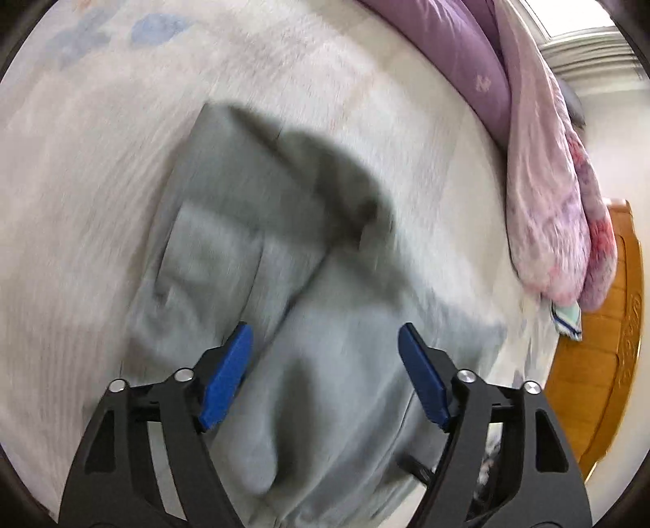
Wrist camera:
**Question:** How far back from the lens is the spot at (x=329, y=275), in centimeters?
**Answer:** It's about 17.6 cm away.

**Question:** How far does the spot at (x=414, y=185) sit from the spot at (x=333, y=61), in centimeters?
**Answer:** Best guess: 16.6 cm.

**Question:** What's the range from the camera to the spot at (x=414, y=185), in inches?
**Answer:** Somewhere near 10.1 in.

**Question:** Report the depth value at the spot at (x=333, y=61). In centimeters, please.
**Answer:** Around 20.4 cm.

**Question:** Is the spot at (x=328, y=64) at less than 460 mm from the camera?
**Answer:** Yes.

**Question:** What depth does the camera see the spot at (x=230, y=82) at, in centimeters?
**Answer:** 15.9 cm or so.

